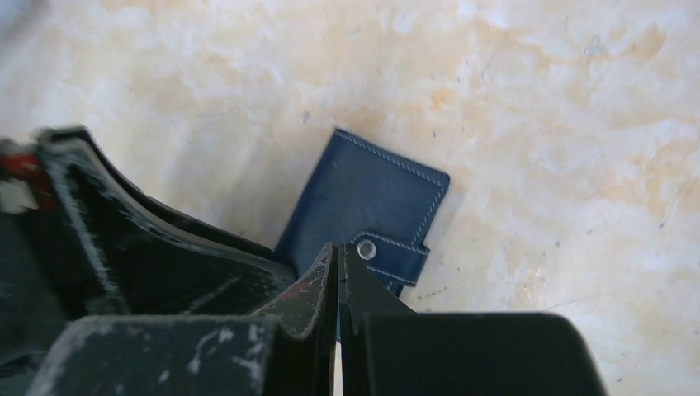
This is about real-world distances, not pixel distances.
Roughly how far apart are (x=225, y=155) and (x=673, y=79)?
26.3 cm

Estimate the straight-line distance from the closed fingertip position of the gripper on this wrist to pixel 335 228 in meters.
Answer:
0.062

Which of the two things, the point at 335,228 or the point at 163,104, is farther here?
the point at 163,104

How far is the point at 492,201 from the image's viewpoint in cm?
20.0

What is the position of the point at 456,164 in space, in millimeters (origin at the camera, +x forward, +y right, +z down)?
(207, 61, -21)

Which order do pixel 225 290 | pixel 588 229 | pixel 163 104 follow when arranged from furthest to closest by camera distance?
pixel 163 104
pixel 588 229
pixel 225 290

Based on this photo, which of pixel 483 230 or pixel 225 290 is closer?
pixel 225 290

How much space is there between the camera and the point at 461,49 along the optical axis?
21.4 cm

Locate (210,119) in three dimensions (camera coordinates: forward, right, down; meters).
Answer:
(0.244, -0.096, -0.056)

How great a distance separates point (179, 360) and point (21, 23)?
39.8 centimetres

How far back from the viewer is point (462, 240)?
0.201 m

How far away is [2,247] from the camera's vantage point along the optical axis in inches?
4.25

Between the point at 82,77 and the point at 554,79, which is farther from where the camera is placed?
the point at 82,77

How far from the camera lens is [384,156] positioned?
0.695 feet

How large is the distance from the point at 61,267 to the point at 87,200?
25mm

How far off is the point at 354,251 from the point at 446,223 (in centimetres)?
8.9

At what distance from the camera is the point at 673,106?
187 mm

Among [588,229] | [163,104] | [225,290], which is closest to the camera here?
[225,290]

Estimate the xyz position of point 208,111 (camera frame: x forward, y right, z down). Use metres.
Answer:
(0.245, -0.098, -0.061)

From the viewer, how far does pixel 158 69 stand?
0.258 metres

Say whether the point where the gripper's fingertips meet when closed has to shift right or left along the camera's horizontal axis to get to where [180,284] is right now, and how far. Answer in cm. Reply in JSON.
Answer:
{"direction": "left", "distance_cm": 6.9}

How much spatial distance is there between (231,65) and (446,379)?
0.844ft

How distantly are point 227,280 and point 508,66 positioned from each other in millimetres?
194

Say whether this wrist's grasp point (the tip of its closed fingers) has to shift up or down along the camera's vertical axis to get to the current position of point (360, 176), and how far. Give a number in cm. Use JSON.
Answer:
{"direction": "up", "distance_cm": 3.4}

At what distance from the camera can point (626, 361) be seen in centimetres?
17.8

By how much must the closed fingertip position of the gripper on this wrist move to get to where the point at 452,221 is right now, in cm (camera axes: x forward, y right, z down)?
(5.5, 6.2, -0.8)

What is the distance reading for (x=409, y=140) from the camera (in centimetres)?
21.4
